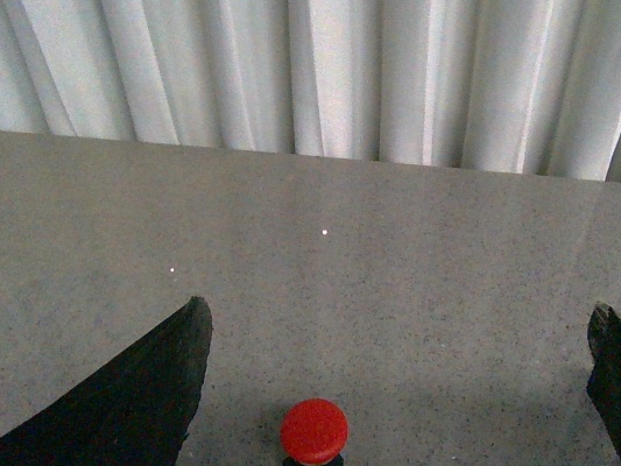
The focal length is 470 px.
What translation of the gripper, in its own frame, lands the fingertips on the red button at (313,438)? 1.2 inches to the left / 6.4 inches down / 3.2 inches forward
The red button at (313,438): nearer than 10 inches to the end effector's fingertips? yes
